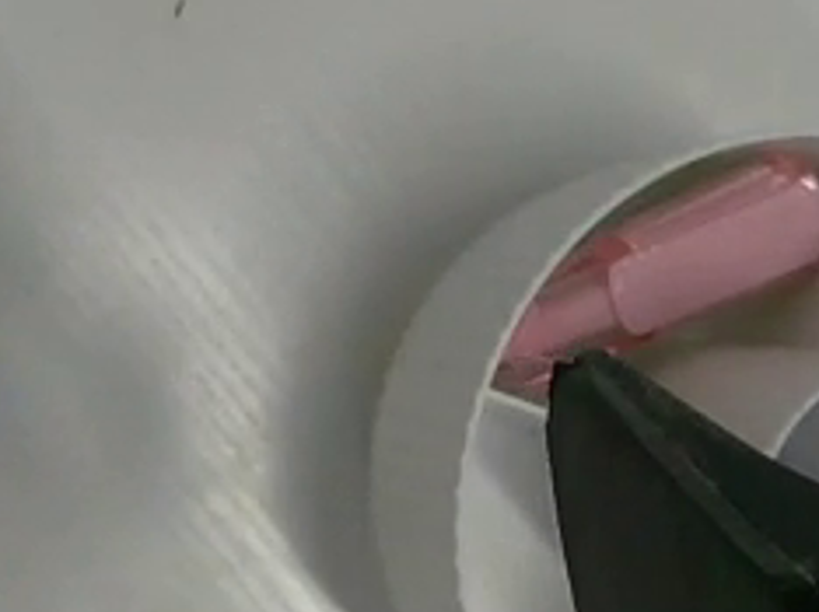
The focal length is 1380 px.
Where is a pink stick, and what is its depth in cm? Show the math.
Location: (698, 253)
Edges: (635, 215), (682, 324)
Size in pixels = √((682 - 635)² + (324 - 215)²) = 119 px
Actual size ≈ 2.4 cm
Depth = focal length × actual size / size in pixels = 1380 × 2.4 / 119 = 27.8 cm
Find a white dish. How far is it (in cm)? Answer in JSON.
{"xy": [442, 372], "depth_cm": 26.8}
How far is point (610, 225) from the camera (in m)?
0.290
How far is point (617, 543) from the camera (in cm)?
12.0
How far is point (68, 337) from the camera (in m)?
0.322
